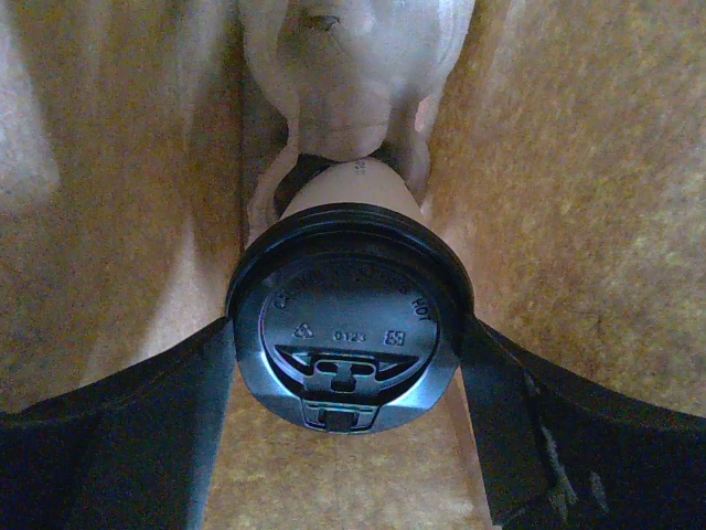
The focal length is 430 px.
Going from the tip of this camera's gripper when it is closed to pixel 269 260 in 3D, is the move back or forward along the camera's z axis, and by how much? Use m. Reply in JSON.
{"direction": "back", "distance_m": 0.019}

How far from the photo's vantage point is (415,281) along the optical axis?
0.128 m

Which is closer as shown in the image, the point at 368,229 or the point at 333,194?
the point at 368,229

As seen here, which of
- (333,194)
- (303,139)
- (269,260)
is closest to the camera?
(269,260)

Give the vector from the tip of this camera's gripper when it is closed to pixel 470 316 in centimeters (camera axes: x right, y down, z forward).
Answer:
(3.8, -0.5, -1.3)

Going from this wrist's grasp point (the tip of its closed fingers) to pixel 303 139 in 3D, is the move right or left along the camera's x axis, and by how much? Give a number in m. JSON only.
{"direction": "left", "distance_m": 0.023}

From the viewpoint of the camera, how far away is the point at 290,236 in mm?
130

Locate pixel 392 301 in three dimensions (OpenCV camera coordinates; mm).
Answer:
(12, 10, 133)

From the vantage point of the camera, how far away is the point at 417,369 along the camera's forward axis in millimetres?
145

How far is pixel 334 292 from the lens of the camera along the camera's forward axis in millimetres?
131

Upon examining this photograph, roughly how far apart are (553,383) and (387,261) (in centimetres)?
5.6

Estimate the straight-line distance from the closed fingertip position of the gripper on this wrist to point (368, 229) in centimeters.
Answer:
3.6

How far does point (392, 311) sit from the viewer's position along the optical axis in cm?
13.4

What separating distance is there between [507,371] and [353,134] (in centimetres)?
15.0

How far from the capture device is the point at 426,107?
9.35 inches

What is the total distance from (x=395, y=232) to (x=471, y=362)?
0.151 feet

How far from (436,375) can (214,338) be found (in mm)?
72

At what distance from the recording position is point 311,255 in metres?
0.126

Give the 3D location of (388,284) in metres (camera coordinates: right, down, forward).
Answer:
(0.011, 0.004, 0.129)

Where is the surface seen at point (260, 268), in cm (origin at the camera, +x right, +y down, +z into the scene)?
(-2.8, 0.0, 13.0)

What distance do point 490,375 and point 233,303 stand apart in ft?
0.258

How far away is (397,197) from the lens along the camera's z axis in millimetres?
167

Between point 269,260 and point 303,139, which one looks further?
point 303,139

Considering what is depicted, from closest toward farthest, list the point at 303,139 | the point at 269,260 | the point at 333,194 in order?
1. the point at 269,260
2. the point at 333,194
3. the point at 303,139

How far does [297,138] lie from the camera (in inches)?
8.39
